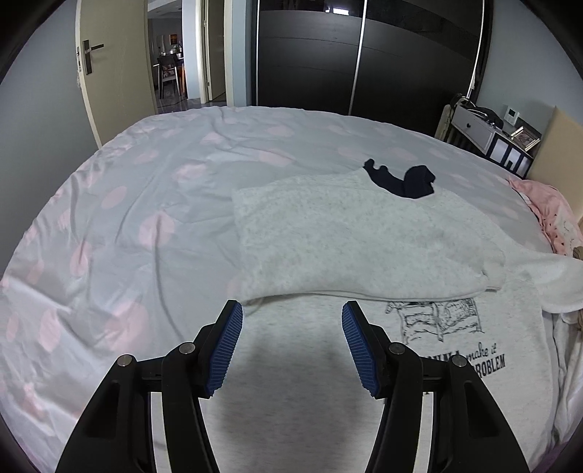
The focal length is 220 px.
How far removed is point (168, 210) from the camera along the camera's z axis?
0.317m

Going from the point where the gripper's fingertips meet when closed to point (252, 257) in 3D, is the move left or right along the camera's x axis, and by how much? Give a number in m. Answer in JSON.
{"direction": "left", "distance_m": 0.037}

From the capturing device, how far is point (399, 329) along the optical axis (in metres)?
0.214

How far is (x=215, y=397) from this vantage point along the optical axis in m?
0.165

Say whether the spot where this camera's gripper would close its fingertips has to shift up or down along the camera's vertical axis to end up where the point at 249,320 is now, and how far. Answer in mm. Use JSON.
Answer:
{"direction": "down", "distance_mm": 44}

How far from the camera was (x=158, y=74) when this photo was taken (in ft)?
8.600

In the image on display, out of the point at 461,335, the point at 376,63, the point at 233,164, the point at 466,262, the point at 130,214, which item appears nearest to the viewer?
the point at 461,335

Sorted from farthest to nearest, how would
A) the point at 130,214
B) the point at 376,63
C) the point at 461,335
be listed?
the point at 376,63 → the point at 130,214 → the point at 461,335

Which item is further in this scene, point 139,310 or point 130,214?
point 130,214

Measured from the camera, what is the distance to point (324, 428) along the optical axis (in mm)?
148

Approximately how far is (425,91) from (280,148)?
152.5 centimetres

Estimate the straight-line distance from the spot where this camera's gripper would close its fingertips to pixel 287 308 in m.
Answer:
0.104

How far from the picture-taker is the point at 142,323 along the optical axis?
20.3 cm

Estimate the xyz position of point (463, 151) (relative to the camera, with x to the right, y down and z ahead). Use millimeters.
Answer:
(678, -367, 627)

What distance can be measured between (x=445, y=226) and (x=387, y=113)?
1.534 m

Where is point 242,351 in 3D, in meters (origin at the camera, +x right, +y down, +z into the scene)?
(-0.048, 0.104, 0.197)

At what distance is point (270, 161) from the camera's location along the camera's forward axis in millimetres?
410

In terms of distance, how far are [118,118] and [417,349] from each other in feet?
6.263

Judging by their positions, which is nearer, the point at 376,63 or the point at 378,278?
the point at 378,278

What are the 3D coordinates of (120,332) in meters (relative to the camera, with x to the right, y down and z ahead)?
(-0.202, 0.103, 0.192)

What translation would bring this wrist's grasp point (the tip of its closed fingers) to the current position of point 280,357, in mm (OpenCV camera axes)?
(-10, 74, 64)

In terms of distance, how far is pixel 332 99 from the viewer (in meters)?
1.382

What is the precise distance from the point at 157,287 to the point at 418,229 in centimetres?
35.5

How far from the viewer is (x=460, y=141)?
97.2cm

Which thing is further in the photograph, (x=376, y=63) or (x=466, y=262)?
(x=376, y=63)

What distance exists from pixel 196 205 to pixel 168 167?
0.166 m

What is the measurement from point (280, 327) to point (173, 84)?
4420 millimetres
